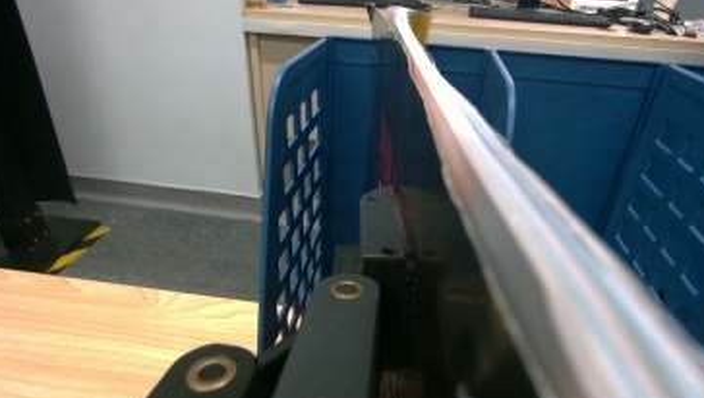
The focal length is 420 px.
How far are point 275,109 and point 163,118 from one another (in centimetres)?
149.7

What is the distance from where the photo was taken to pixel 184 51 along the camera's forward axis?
1.343 metres

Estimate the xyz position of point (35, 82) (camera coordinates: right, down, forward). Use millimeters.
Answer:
(-907, -336, 1224)

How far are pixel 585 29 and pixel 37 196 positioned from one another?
179.5cm

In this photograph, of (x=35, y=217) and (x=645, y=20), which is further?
(x=35, y=217)

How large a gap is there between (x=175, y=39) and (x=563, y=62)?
4.518 feet

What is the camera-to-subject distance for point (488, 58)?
196mm

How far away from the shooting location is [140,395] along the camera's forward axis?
339 mm

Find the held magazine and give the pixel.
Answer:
[499,203]

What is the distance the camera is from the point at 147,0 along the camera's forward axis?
4.193 feet

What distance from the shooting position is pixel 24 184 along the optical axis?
4.435 feet

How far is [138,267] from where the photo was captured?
1.353 meters

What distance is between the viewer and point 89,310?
0.415 meters

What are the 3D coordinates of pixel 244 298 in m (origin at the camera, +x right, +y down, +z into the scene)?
(-0.313, 0.292, 1.243)

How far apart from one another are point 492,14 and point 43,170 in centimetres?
151.6

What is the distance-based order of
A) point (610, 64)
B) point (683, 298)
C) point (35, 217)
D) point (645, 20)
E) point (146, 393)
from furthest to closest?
point (35, 217) > point (645, 20) > point (146, 393) > point (610, 64) > point (683, 298)

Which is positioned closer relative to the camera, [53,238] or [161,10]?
[161,10]

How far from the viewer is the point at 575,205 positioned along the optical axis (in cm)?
23.3
